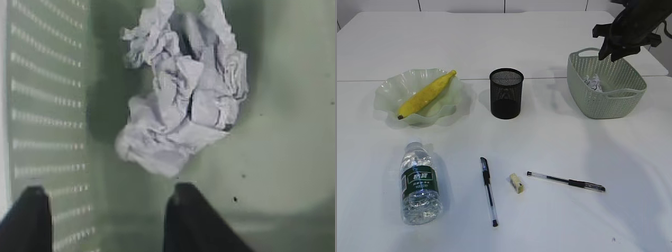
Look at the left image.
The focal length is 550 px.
- Estimate the distance that separates the basket at 52,39 and the point at 168,35.
- Best guess: 54 millimeters.
- Estimate the distance that separates the point at 57,33 and the point at 332,217.
- Best guess: 156 millimeters.
- Estimate the distance that separates the point at 137,164 and the point at 257,159.
- Best guess: 60 millimeters.
